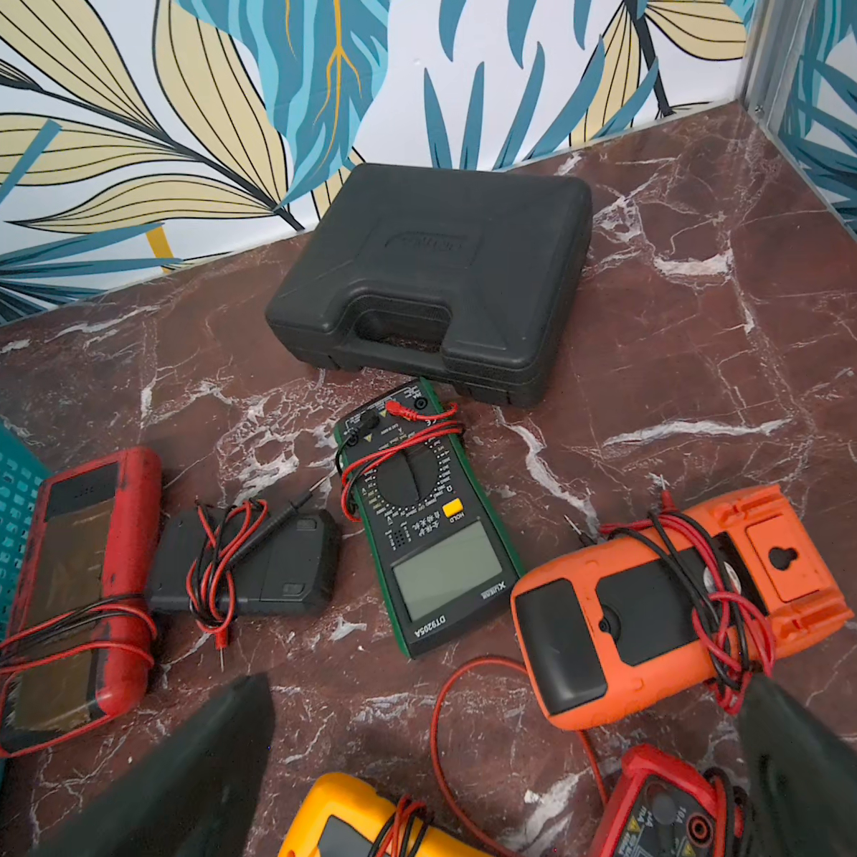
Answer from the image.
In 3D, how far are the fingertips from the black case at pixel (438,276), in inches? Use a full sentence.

The separation between the fingertips and the black case at pixel (438,276) measures 13 inches.

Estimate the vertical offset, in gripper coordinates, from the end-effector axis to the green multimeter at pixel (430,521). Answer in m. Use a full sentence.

In the gripper's own frame, the vertical correction needed to align with the green multimeter at pixel (430,521) is 0.11 meters down.

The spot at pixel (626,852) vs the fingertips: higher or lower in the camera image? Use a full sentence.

The spot at pixel (626,852) is lower in the camera image.

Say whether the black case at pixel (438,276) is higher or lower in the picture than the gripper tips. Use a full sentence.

The black case at pixel (438,276) is higher in the picture.

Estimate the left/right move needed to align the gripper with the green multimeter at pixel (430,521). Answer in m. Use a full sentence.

The side-to-side move that centers the gripper on the green multimeter at pixel (430,521) is 0.05 meters to the left.

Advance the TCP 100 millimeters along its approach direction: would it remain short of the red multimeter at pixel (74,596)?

yes

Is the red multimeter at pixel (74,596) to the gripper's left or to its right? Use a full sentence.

For alignment with the red multimeter at pixel (74,596), the direction of travel is left.

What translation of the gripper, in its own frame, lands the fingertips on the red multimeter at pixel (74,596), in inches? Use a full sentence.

Using the gripper's own axes, the move from the fingertips to the red multimeter at pixel (74,596) is 11 inches to the left, 6 inches down and 7 inches forward.

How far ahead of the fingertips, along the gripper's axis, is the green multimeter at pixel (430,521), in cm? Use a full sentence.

Depth-wise, along the approach, the green multimeter at pixel (430,521) lies in front of the fingers by 19 centimeters.

